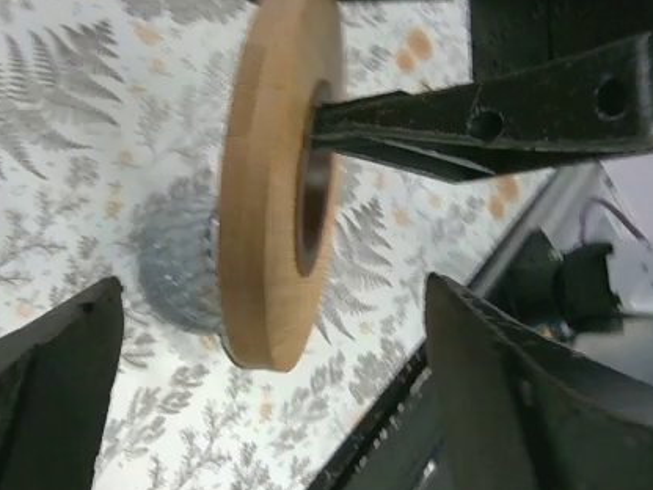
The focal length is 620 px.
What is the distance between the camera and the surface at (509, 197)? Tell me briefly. 76.0 cm, roughly.
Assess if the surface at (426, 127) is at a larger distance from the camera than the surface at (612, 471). Yes
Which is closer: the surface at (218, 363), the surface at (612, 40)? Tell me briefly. Pretty sure it's the surface at (612, 40).
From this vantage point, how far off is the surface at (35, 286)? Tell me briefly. 40.8 cm from the camera.
